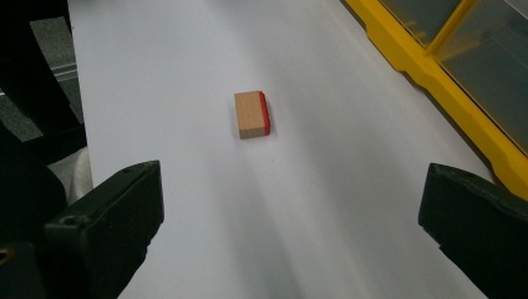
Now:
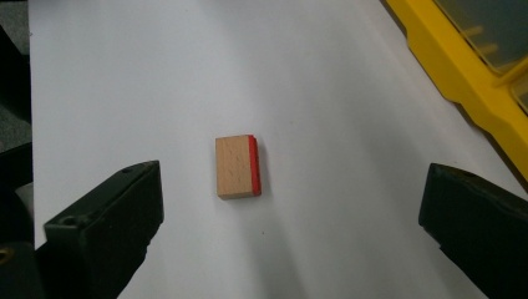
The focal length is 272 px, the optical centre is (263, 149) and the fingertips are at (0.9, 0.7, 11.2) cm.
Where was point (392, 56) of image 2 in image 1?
[357, 43]
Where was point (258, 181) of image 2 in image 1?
[268, 120]
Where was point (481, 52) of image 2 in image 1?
[416, 36]
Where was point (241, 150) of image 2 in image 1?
[254, 100]
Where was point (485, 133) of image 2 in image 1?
[423, 92]
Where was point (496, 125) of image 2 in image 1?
[428, 80]
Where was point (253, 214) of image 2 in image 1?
[264, 148]
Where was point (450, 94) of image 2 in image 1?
[398, 66]
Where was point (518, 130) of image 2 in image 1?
[441, 81]
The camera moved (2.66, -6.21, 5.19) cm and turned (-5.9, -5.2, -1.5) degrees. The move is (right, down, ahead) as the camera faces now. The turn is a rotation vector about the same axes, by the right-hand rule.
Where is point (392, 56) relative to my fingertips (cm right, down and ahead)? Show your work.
Match in image 1: (357, 43)
Lens distortion: small
With the camera's turn undone = (357, 43) rotated by (5.9, 5.2, 1.5) degrees = (394, 7)
Shift in y = 7 - 56 = -49 px
Pixels from centre = 7 - 149 = -142 px
Depth = (focal length · move down - pixels from centre · move ahead) / shift = (272 · (-6.21) - (-142) · 5.19) / (-49) = (-1689.12 - (-736.98)) / (-49) = -952.14 / (-49) = 19.4 cm
Right of the camera = (x - centre x) · depth / focal length = (392 - 263) · 19.4 / 272 = 9.2 cm
Down from the camera = (y - centre y) · depth / focal length = (56 - 149) · 19.4 / 272 = -6.6 cm
Offset = (right, down, depth) - fingertips = (9.2, -6.6, 19.4) - (0.9, 0.7, 11.2) = (8.3, -7.3, 8.2) cm
Is that point where the fingertips would close? no
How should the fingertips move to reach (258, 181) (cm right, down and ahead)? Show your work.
Match in image 1: (268, 120)
Lens distortion: small
With the camera's turn undone = (268, 120) rotated by (5.9, 5.2, 1.5) degrees = (294, 91)
Shift in y = 91 - 181 = -90 px
Pixels from centre = 91 - 149 = -58 px
Depth = (focal length · move down - pixels from centre · move ahead) / shift = (272 · (-6.21) - (-58) · 5.19) / (-90) = (-1689.12 - (-301.02)) / (-90) = -1388.1 / (-90) = 15.4 cm
Right of the camera = (x - centre x) · depth / focal length = (258 - 263) · 15.4 / 272 = -0.3 cm
Down from the camera = (y - centre y) · depth / focal length = (181 - 149) · 15.4 / 272 = 1.8 cm
Offset = (right, down, depth) - fingertips = (-0.3, 1.8, 15.4) - (0.9, 0.7, 11.2) = (-1.2, 1.1, 4.2) cm
Is that point where the fingertips would close? no
